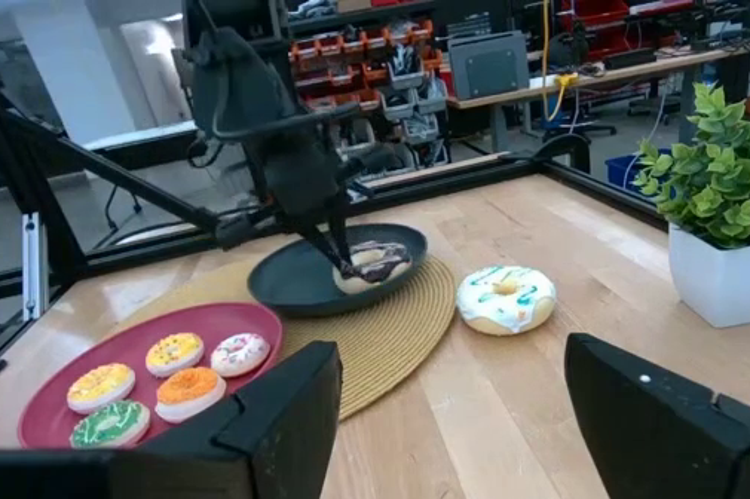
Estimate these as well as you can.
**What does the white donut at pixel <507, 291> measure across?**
7.8 centimeters

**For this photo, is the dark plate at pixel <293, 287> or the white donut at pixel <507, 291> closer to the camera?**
the white donut

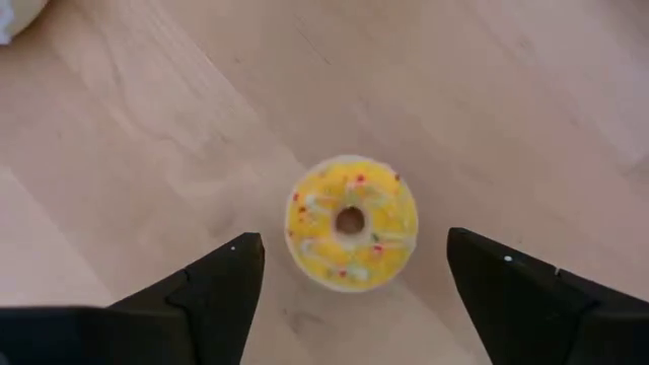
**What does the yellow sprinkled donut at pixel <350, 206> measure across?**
4.6 centimeters

